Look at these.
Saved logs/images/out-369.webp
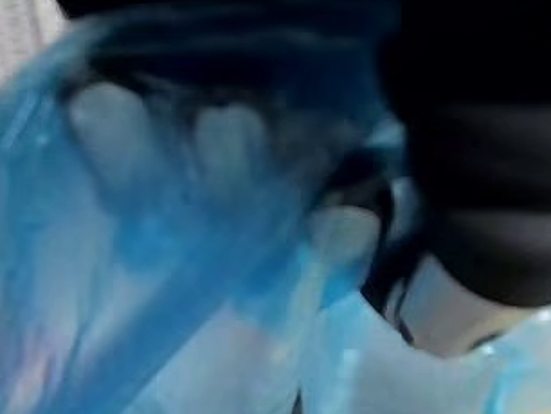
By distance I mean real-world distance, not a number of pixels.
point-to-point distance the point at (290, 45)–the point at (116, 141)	3 cm
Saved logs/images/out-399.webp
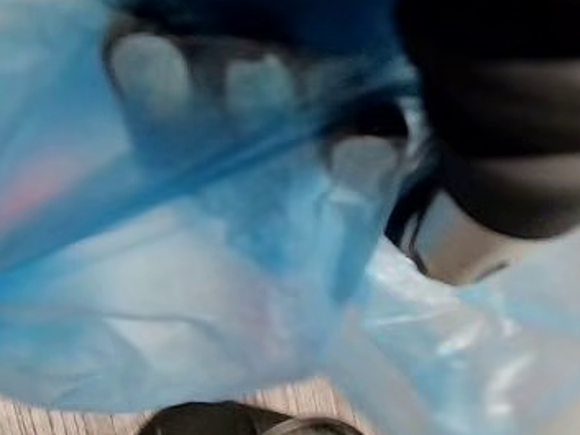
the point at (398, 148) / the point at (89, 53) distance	9 cm
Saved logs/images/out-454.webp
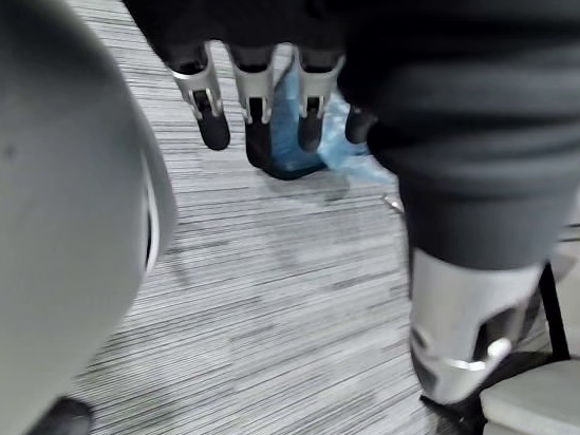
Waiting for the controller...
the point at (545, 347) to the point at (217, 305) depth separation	44 cm
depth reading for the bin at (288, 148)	60 cm
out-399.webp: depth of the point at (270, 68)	11 cm
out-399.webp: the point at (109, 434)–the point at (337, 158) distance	56 cm
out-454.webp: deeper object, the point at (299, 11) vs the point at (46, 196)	the point at (46, 196)
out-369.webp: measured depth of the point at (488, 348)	12 cm
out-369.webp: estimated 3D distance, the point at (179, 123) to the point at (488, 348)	8 cm
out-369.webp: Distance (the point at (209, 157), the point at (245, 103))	1 cm
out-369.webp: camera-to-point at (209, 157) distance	9 cm
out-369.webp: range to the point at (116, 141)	9 cm
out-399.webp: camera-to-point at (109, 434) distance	56 cm
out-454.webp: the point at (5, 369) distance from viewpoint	11 cm
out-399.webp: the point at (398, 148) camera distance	10 cm
